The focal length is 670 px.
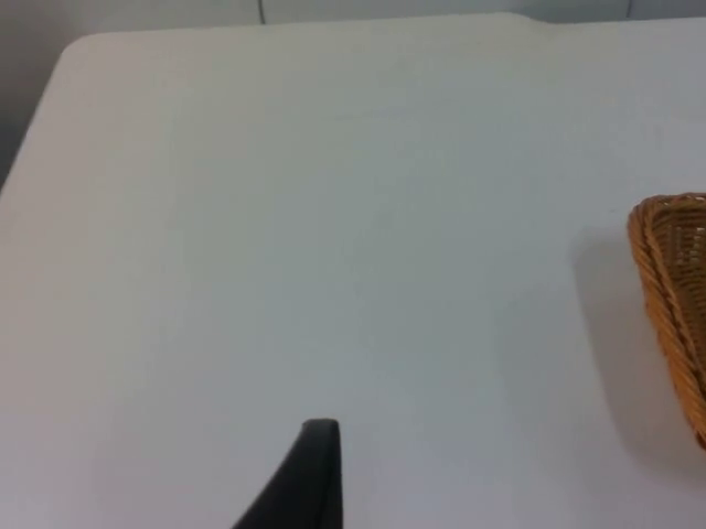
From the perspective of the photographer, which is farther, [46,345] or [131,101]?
[131,101]

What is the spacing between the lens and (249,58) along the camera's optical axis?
720mm

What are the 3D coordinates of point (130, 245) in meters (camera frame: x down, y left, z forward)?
(-0.025, 0.181, 0.545)

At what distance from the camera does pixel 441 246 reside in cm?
53.4

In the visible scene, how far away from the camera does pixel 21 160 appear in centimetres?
62.1

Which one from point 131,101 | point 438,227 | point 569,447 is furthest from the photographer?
point 131,101

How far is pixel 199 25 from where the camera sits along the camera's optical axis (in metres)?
0.773

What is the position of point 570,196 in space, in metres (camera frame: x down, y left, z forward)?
(-0.067, -0.178, 0.567)

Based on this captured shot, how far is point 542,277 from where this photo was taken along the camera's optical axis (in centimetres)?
51.0

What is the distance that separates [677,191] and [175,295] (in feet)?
1.361

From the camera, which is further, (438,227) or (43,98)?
(43,98)

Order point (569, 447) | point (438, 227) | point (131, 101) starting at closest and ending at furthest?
1. point (569, 447)
2. point (438, 227)
3. point (131, 101)

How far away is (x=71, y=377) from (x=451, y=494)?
0.869 ft

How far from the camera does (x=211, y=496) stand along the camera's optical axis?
1.332 feet

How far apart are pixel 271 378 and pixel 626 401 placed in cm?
23.2

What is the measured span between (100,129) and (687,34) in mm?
609

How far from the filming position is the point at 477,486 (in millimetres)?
405

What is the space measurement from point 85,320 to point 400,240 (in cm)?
24.4

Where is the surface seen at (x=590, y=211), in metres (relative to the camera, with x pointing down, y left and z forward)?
(-0.054, -0.190, 0.554)

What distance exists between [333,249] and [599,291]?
0.202 m

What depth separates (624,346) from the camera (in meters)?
0.466

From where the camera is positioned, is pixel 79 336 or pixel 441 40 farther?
pixel 441 40

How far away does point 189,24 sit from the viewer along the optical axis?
0.772m
